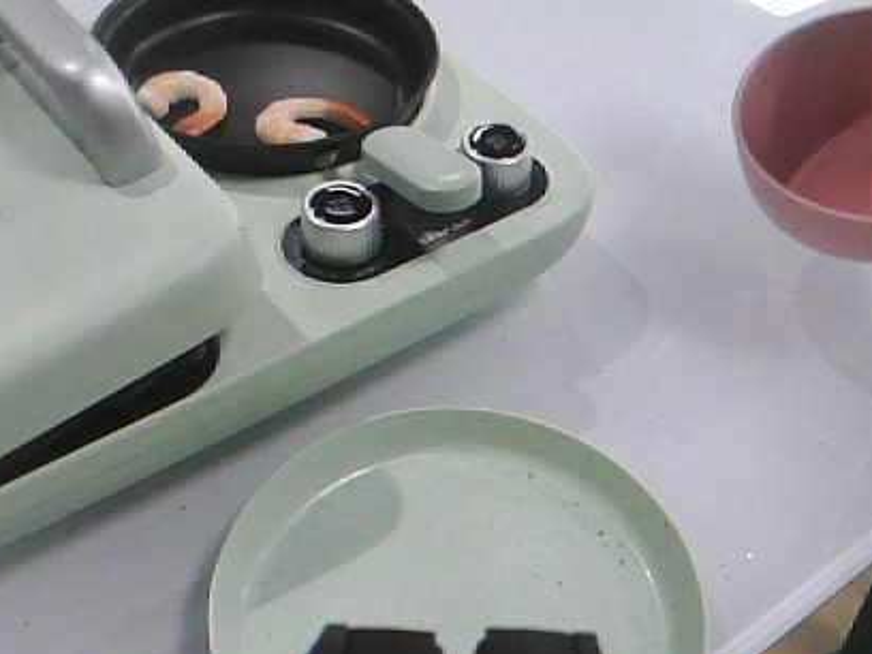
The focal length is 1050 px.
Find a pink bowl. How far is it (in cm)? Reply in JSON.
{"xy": [870, 165], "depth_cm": 51.7}
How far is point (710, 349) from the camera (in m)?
0.510
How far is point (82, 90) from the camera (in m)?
0.353
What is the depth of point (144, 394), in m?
0.388
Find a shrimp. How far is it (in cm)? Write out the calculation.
Location: (163, 90)
Opposite edges: (145, 80), (223, 119)
Span in the image = √((223 - 145)² + (119 - 80)²) = 87 px
Real span ≈ 4.2 cm
Distance = focal length × real span / span in the image = 1050 × 4.2 / 87 = 50.7 cm
